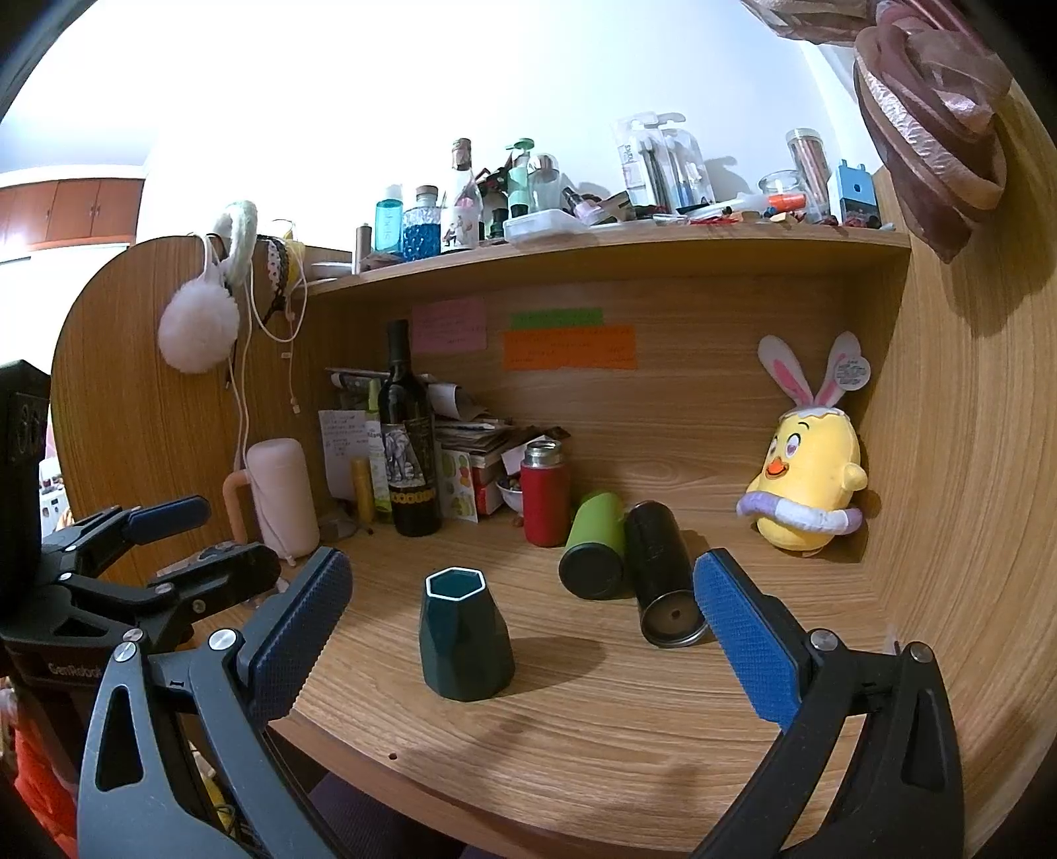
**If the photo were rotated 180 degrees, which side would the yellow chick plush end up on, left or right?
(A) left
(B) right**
(A)

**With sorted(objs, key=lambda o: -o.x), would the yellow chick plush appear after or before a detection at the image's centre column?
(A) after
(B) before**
(B)

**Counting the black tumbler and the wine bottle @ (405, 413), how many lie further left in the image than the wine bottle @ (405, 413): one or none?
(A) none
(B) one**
(A)

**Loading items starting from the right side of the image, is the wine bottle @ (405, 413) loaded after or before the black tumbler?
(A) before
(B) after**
(B)

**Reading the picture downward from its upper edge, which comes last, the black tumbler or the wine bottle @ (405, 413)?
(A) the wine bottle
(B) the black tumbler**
(B)

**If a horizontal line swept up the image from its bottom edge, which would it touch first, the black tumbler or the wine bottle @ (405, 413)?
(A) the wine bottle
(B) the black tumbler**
(B)

